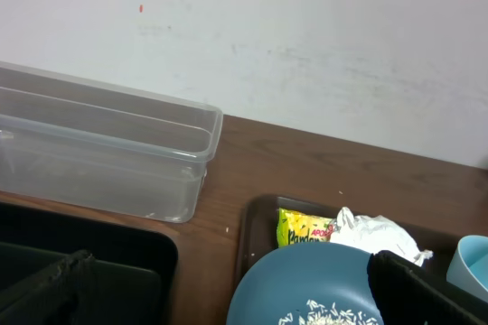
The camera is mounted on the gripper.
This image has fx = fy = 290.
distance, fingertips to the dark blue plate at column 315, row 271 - 8.5 in
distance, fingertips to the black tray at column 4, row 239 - 10.7 in
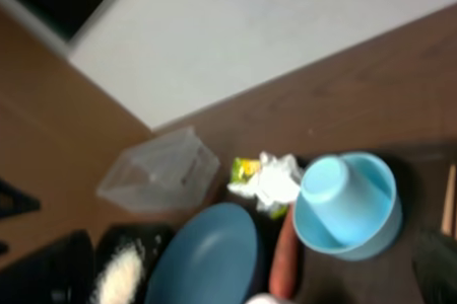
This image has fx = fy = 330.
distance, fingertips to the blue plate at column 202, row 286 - 16.5 in
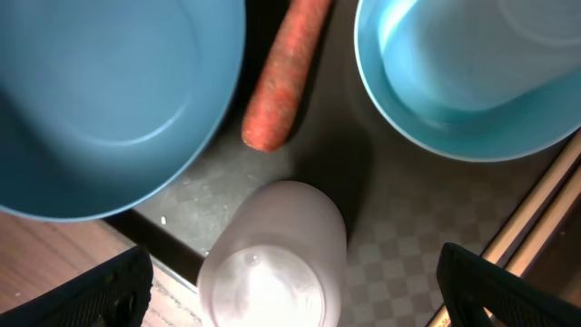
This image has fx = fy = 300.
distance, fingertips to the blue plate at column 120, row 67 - 7.2 in
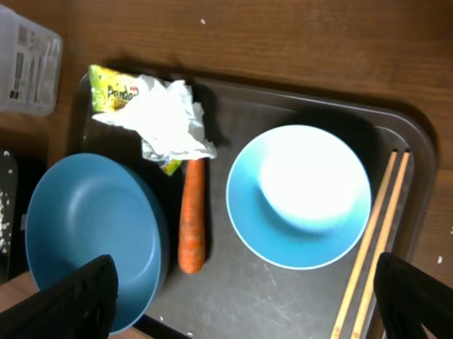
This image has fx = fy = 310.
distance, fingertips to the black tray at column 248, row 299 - 9.8 in
